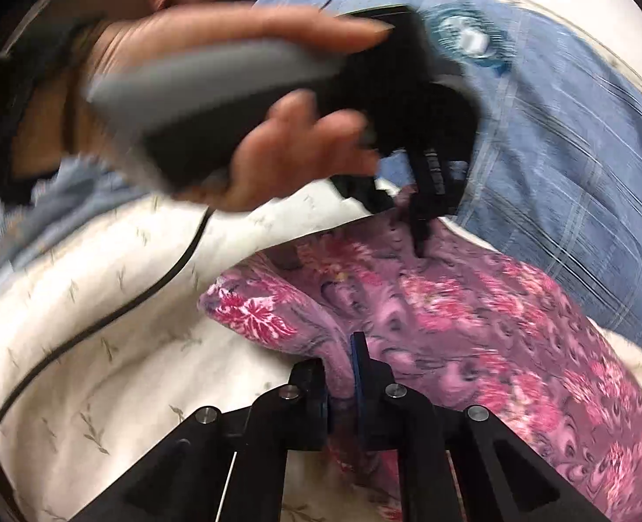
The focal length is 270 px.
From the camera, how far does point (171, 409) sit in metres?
0.096

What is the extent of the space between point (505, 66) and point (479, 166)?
0.167 m

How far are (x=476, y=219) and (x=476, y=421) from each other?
298 mm

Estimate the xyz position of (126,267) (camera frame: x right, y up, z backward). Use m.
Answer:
(-0.134, -0.004, -0.151)

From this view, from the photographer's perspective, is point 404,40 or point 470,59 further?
point 470,59

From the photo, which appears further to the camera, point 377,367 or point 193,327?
point 193,327

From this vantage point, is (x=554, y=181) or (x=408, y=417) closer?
(x=408, y=417)

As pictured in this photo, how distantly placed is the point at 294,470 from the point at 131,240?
0.624ft

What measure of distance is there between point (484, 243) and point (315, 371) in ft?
0.969

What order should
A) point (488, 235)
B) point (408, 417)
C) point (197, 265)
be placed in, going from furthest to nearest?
point (488, 235), point (197, 265), point (408, 417)

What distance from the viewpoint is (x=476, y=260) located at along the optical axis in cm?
22.2

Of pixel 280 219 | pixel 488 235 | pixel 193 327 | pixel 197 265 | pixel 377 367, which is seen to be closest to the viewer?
pixel 377 367

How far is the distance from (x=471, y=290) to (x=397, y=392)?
147mm

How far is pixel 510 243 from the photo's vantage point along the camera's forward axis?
277 millimetres

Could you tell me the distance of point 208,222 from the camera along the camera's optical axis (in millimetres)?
206

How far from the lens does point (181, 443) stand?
0.175 ft

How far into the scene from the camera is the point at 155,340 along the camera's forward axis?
4.75 inches

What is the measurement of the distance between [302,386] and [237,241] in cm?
13.9

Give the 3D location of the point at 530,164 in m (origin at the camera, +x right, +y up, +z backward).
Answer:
(0.260, 0.124, -0.247)

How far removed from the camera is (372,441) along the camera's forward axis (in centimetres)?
6.2

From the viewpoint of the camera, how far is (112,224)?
0.179 metres

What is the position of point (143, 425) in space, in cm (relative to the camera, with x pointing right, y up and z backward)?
(-8.2, -7.3, -8.5)

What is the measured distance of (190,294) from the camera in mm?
150
